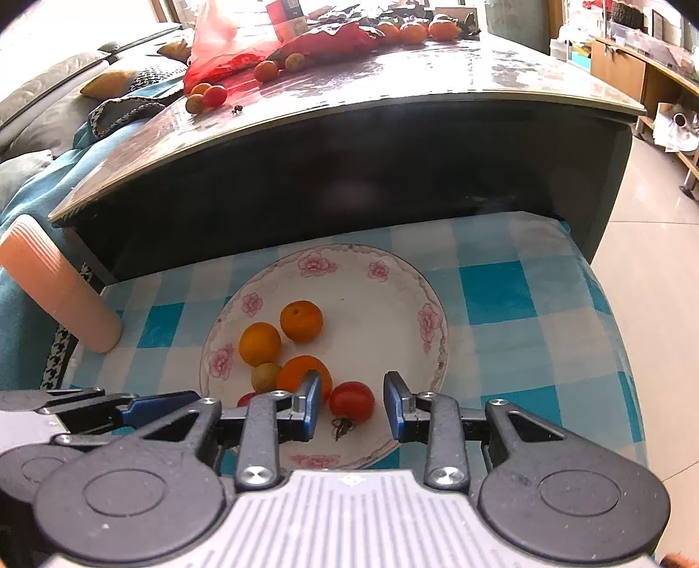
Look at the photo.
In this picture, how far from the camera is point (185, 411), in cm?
8.0cm.
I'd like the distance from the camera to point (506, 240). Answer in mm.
267mm.
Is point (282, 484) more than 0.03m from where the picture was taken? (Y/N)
Y.
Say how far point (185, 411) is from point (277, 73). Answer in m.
0.415m.
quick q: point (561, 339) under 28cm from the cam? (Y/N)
Y.
